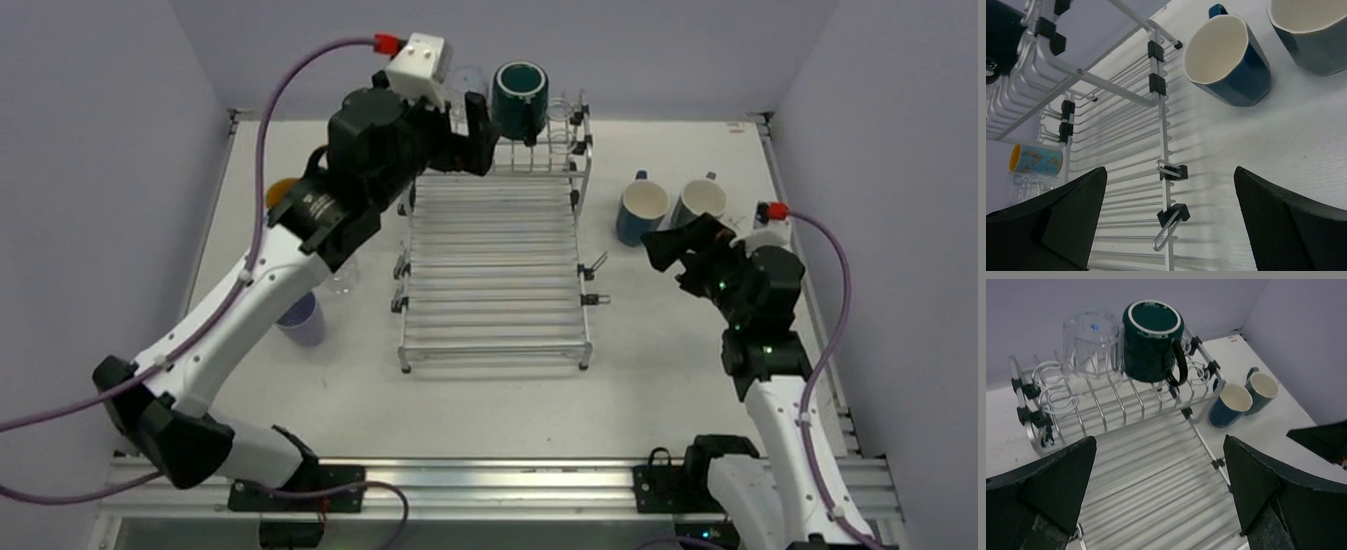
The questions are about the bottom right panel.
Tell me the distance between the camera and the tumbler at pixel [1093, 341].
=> Roughly 24.4 centimeters.
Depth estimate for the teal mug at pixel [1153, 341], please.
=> About 27.7 centimeters.
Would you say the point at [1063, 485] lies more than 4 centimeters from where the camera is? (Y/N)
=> Y
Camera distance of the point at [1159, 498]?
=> 48.7 centimeters from the camera.
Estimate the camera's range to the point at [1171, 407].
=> Looks like 36.3 centimeters.
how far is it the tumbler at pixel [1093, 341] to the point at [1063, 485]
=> Roughly 18.4 centimeters in a straight line.
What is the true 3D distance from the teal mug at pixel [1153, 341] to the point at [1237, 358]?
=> I'd say 57.1 centimeters.
